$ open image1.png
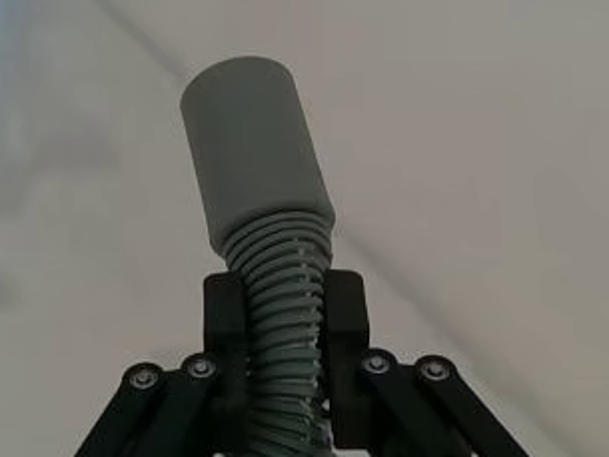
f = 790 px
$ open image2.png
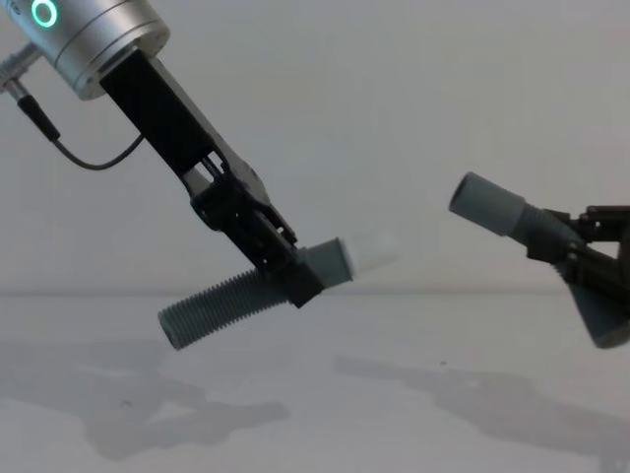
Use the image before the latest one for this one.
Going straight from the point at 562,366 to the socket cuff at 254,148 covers 37 centimetres.
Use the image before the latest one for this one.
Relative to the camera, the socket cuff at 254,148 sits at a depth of 18 centimetres.
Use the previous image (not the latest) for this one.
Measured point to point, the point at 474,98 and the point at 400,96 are 6 centimetres apart.
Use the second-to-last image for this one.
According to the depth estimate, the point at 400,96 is 57 centimetres from the camera.
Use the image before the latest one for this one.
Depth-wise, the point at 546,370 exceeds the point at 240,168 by 32 centimetres.
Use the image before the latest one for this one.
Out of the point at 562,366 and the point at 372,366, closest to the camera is the point at 372,366.
